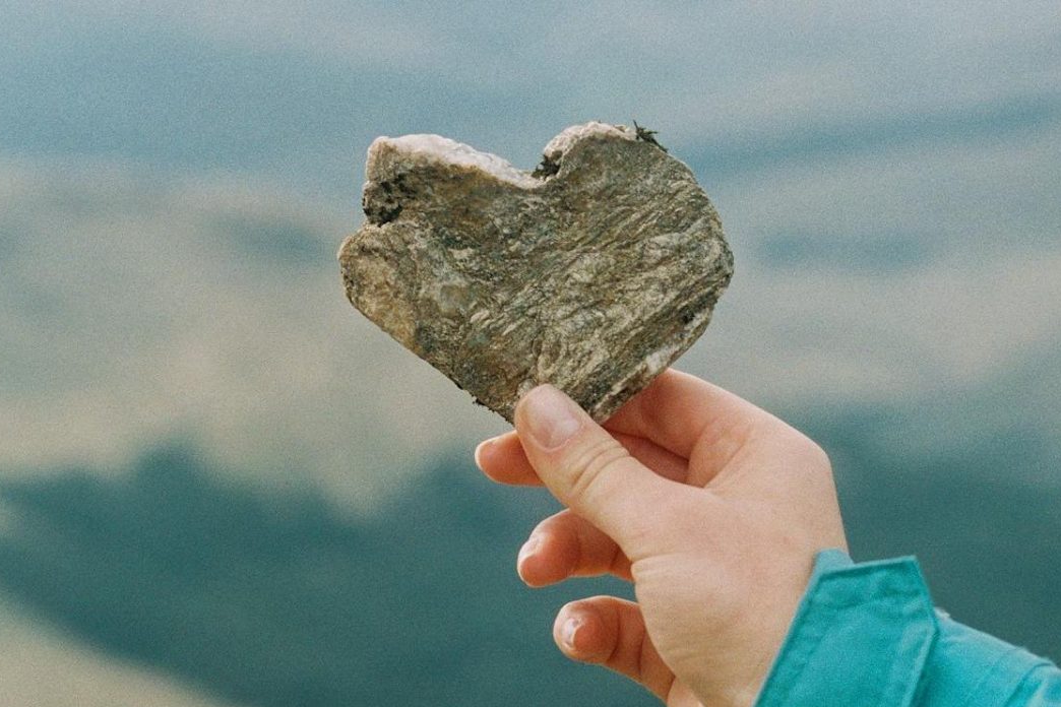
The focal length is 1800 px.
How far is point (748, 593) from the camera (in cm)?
43.7
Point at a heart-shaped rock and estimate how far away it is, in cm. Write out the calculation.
Position in the image: (537, 261)
Endpoints: (338, 250), (730, 275)
Size in the image = √((730 - 338)² + (275 - 250)²) = 393 px
Real size ≈ 11.0 cm
Depth = focal length × real size / size in the image = 1800 × 11.0 / 393 = 50.4 cm
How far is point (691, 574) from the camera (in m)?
0.443
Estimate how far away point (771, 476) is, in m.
0.473
